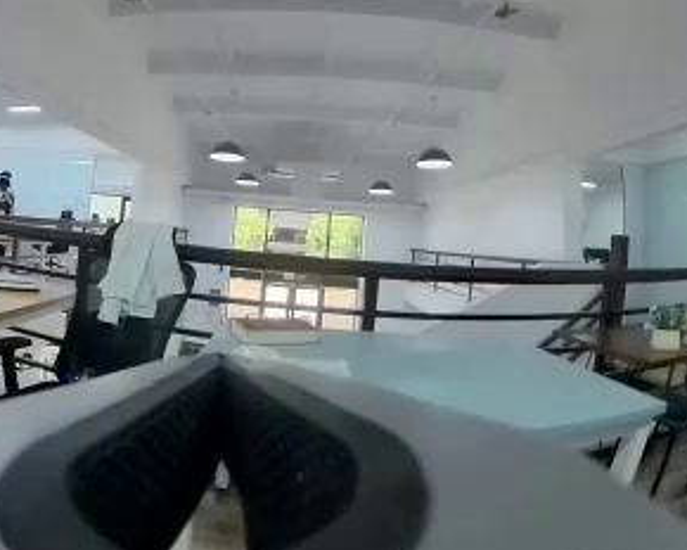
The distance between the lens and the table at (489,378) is 43 in.
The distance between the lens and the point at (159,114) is 190 in.
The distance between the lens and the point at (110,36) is 118 in.
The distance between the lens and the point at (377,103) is 222 in.
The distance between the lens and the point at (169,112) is 202 in.
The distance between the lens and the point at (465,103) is 225 in.
